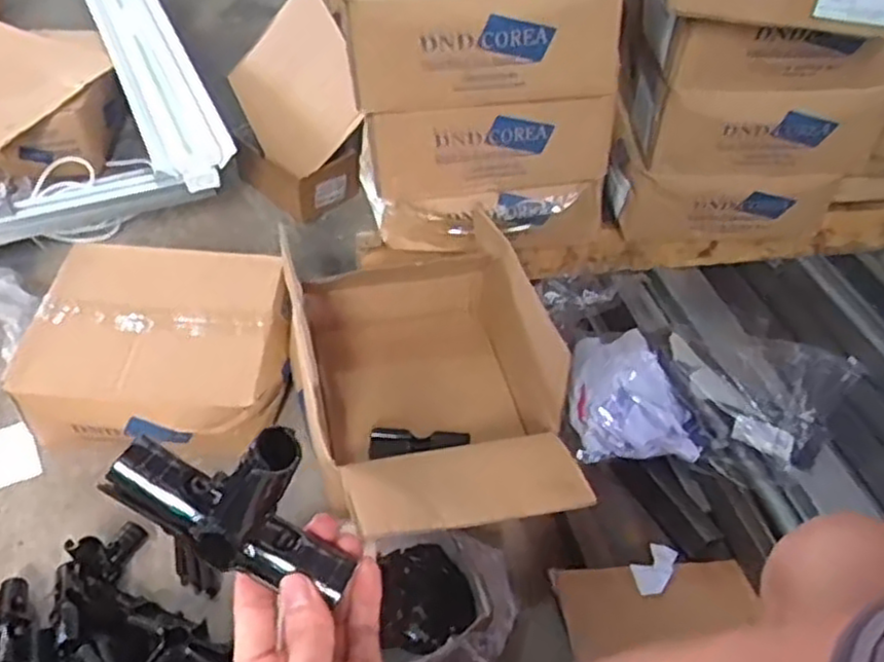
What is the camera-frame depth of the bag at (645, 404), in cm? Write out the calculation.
Opposite edges: (568, 414), (693, 415)
Real size across the view ≈ 17.2 cm
Apparent size = √((693 - 568)² + (415 - 414)²) = 125 px
Focal length ≈ 760 px
Depth = focal length · real size / apparent size = 760 · 17.2 / 125 = 104.6 cm
